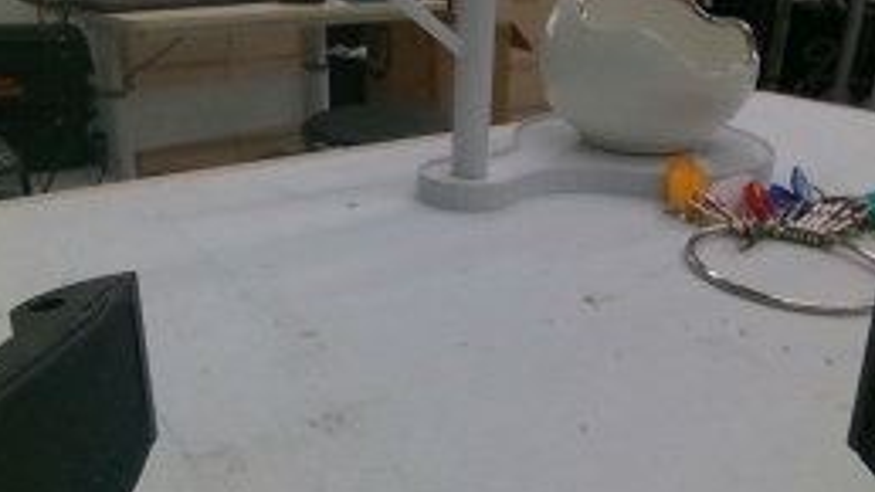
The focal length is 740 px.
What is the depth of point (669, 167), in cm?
40.9
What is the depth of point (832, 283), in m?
0.315
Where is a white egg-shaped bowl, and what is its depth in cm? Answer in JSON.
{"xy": [649, 62], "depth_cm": 40.9}
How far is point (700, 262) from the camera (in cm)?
32.8
